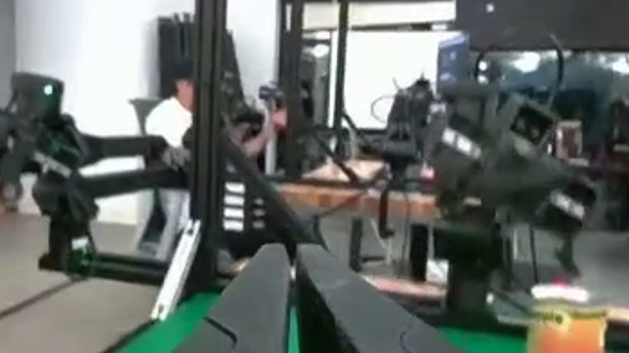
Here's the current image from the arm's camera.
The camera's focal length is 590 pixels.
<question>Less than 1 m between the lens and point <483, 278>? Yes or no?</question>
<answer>Yes.</answer>
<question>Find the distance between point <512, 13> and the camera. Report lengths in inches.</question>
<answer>174.1 in.</answer>
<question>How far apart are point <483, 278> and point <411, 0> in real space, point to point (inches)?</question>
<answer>158.1 in.</answer>
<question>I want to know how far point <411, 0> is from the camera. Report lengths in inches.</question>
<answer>176.2 in.</answer>
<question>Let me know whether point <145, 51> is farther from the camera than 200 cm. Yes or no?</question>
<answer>Yes.</answer>
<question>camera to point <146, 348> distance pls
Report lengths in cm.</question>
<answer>71.7 cm.</answer>
